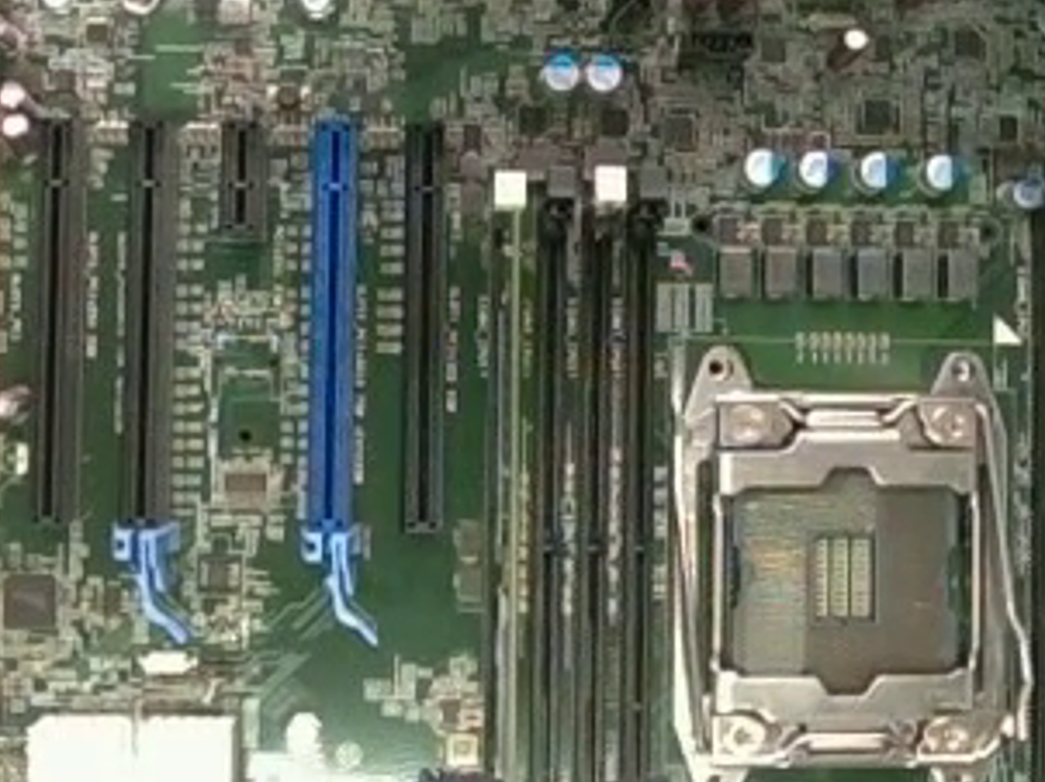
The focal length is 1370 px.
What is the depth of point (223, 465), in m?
0.31
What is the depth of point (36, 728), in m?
0.30
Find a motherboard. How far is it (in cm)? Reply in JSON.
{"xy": [385, 365], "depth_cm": 31.4}
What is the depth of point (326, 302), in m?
0.31
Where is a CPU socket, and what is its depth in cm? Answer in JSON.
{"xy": [846, 607], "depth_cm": 31.2}
